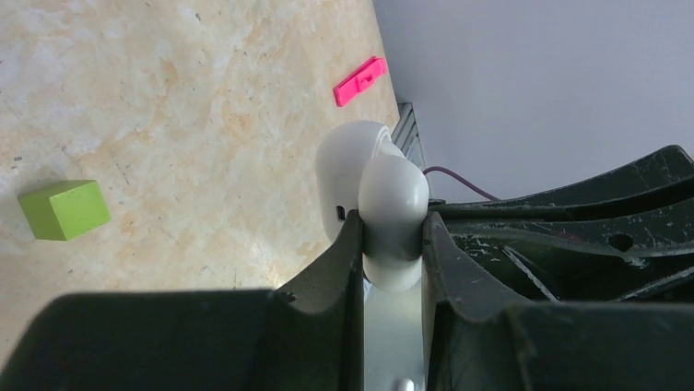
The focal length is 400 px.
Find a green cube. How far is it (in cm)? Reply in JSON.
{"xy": [64, 208], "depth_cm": 20.5}
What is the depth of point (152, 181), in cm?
27.9
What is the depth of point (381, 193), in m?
0.125
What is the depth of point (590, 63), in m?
0.672
